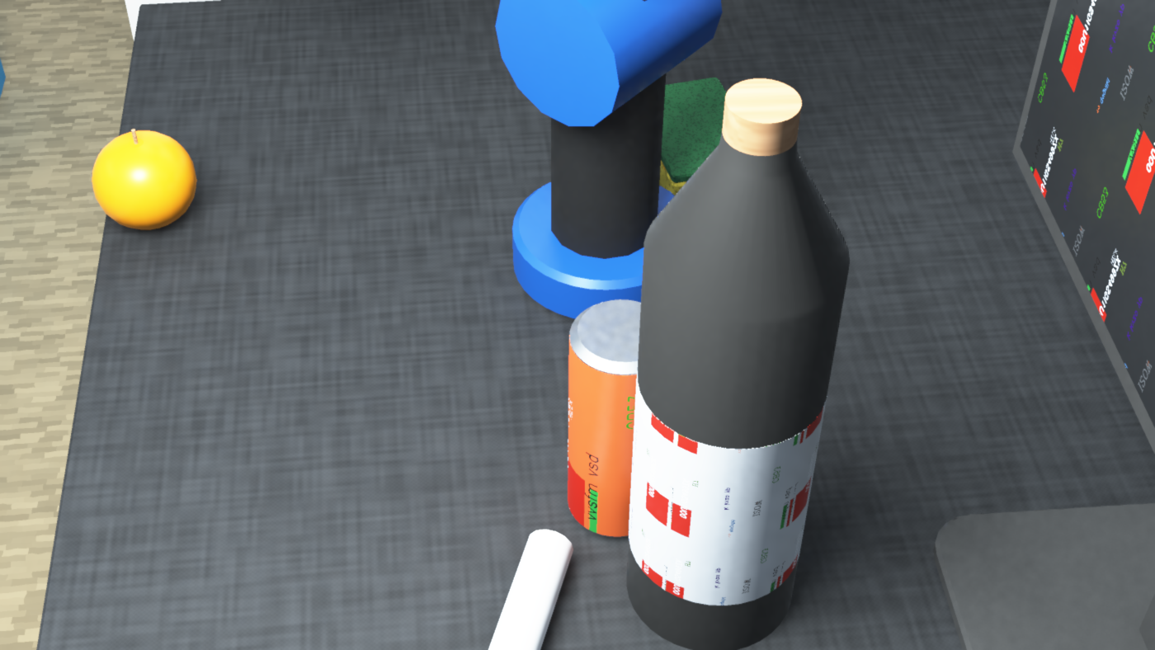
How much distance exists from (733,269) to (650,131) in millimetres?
294

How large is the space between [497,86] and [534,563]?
0.462 m

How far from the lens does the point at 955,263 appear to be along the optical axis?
3.343 ft

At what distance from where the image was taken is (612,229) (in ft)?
3.118

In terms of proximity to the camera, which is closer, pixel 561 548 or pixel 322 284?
pixel 561 548

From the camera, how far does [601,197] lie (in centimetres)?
93.3

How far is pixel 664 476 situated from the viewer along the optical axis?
72.4cm

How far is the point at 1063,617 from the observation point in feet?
2.642

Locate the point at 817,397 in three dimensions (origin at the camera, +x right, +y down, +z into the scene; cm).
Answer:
(10.6, 3.2, 69.3)

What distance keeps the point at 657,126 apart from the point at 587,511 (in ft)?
0.766

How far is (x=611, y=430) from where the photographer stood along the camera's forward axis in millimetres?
789

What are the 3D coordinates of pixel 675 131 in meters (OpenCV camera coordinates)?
(0.066, -0.130, 1.051)

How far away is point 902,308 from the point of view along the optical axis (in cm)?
98.7

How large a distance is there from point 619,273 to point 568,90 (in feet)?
0.445

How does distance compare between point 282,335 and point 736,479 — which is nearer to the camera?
point 736,479

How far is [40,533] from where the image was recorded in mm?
1808

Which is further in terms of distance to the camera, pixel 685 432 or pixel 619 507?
pixel 619 507
